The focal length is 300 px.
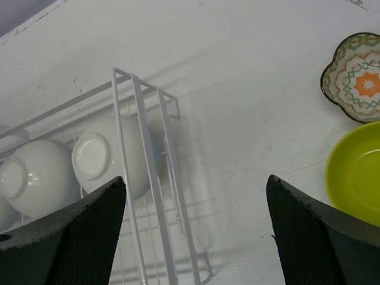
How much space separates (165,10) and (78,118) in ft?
0.739

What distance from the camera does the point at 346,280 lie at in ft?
0.230

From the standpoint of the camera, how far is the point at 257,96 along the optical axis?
38.2 centimetres

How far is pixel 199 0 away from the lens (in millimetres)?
439

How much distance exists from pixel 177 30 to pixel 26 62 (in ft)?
1.109

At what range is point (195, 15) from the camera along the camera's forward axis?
1.436 ft

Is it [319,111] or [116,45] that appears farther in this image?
[116,45]

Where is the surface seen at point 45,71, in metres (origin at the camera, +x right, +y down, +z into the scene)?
(-0.274, -0.134, 0.565)

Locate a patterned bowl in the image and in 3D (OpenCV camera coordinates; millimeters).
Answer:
(375,75), at (207, -75, 319)

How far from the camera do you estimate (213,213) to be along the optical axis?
389 millimetres

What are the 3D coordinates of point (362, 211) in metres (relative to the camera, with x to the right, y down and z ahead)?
(0.181, 0.072, 0.302)

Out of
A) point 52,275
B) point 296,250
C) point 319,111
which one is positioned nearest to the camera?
point 52,275

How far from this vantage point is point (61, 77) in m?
0.544

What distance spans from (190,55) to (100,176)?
21.7 cm

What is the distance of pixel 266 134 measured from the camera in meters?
0.372

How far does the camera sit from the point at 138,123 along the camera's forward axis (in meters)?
0.373

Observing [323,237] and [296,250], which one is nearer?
[323,237]

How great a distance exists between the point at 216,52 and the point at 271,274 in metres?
0.298
